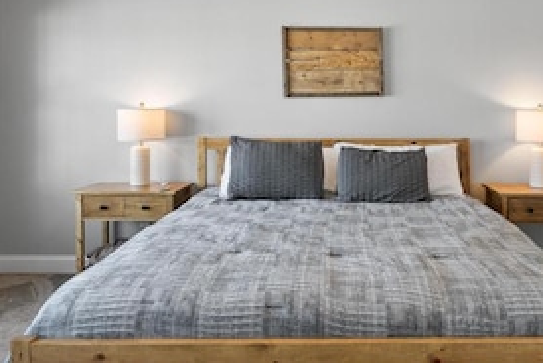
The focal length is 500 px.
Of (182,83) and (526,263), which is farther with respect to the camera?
(182,83)

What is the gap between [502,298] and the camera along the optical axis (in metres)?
1.58

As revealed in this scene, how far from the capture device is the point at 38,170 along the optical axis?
13.2 feet

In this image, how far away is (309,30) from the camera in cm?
358

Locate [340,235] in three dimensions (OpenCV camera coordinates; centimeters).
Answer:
(33, 24, 235)

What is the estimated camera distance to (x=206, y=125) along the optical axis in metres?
3.81

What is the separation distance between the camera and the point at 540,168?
322 cm

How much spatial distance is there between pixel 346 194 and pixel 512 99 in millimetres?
1504

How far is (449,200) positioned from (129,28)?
2.58 meters

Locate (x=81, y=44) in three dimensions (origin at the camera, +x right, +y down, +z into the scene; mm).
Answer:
(-1363, -1040, 3849)

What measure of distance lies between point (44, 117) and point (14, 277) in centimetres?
115

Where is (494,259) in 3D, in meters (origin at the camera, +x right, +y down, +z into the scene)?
(0.86, 0.29, 1.89)

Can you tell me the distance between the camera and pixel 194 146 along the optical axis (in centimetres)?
384

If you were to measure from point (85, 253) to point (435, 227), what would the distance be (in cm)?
257

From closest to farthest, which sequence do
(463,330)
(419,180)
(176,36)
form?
(463,330)
(419,180)
(176,36)

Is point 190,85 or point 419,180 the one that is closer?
point 419,180

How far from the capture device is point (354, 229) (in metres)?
2.44

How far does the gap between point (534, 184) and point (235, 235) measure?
2154mm

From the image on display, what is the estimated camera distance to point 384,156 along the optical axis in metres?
3.12

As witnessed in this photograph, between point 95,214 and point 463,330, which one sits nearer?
point 463,330

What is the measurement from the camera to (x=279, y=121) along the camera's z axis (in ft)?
12.2

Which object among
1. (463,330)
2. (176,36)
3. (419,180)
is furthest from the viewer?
(176,36)

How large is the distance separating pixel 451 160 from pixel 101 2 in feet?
9.07
